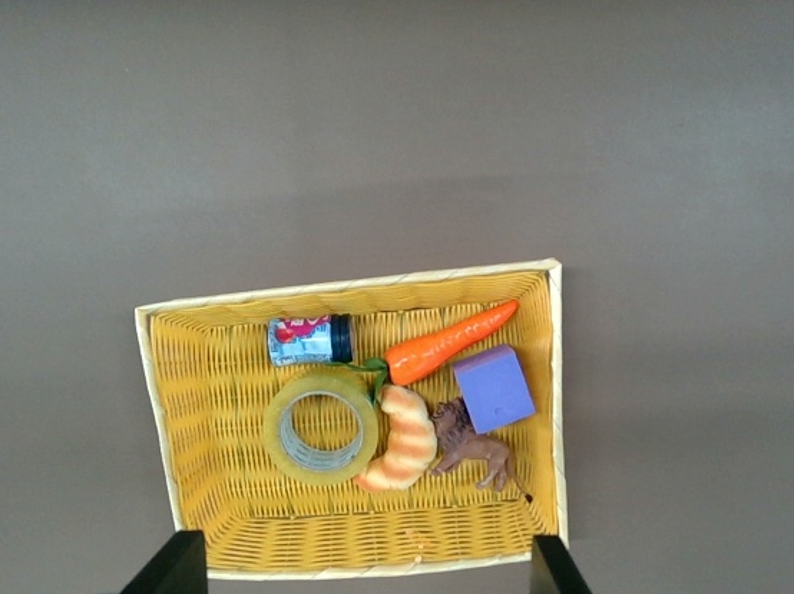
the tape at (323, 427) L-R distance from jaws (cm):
left: 7.8
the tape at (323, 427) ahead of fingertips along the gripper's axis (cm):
42.0
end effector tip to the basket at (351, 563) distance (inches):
16.6
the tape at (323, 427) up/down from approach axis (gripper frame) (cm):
down: 7.6
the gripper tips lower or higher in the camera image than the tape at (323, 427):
lower
